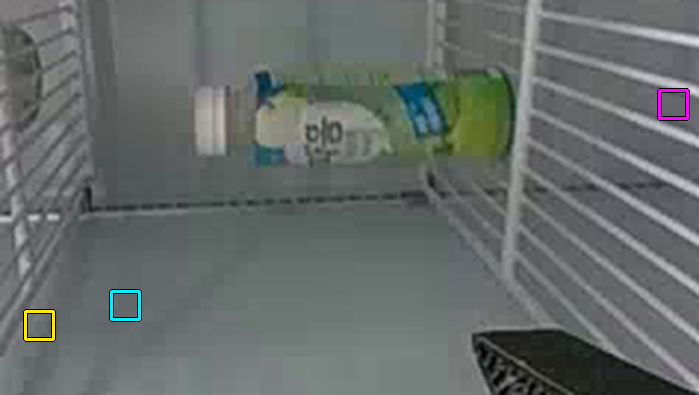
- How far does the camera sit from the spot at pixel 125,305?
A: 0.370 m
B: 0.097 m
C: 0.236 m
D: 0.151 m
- A
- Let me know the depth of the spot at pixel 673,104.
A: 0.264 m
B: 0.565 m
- B
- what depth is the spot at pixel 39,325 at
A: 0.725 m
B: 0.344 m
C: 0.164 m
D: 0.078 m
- B
